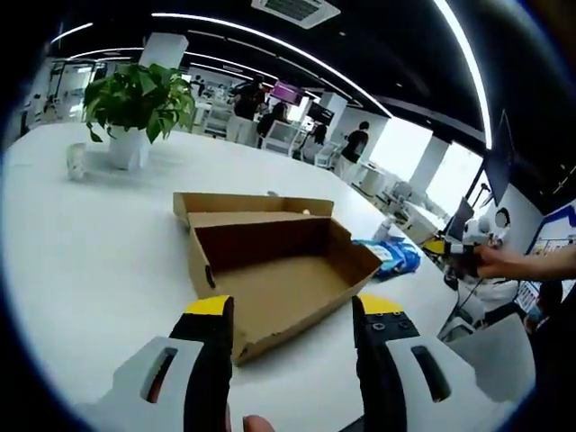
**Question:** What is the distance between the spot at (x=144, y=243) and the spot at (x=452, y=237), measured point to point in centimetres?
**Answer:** Approximately 123.9 cm.

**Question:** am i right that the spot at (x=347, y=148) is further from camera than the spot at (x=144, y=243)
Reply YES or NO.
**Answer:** YES.

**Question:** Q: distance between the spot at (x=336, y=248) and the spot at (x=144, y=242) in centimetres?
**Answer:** Approximately 37.3 cm.

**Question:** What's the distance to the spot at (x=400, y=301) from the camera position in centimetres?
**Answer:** Approximately 38.0 cm.

